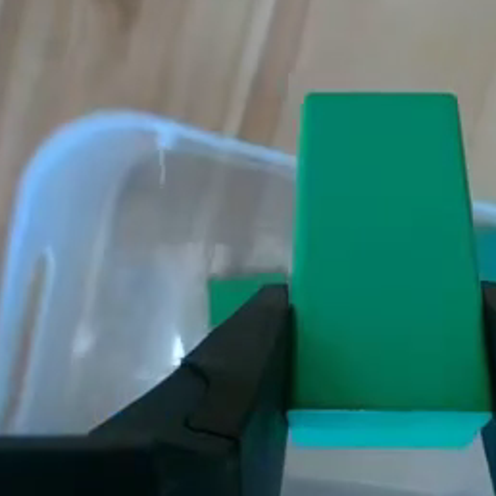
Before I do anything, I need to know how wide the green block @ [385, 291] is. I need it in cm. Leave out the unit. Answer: 2.9
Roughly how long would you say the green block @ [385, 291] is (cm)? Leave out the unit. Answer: 6.1
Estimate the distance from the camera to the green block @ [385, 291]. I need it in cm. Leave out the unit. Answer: 9.7
